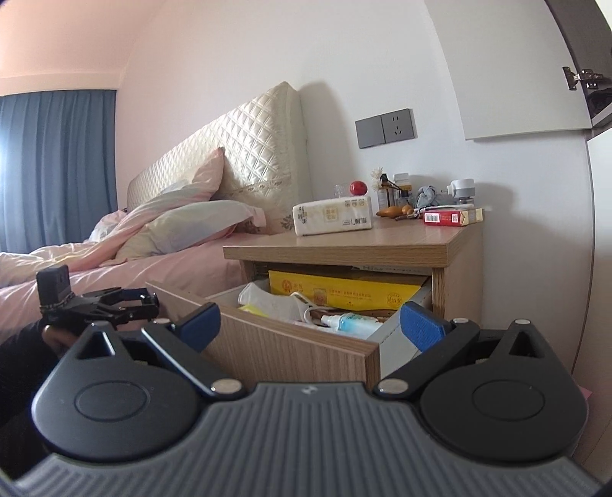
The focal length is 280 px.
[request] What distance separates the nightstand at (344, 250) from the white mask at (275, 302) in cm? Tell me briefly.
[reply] Looks like 16.6 cm.
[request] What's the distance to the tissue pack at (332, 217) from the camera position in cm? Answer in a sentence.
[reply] It's roughly 49.5 cm from the lens.
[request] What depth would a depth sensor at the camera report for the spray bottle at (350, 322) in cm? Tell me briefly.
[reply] 37.5 cm, roughly.
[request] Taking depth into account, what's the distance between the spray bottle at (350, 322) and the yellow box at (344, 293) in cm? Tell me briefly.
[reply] ~6.3 cm
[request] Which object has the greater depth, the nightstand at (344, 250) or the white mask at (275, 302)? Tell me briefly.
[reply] The white mask, by depth.
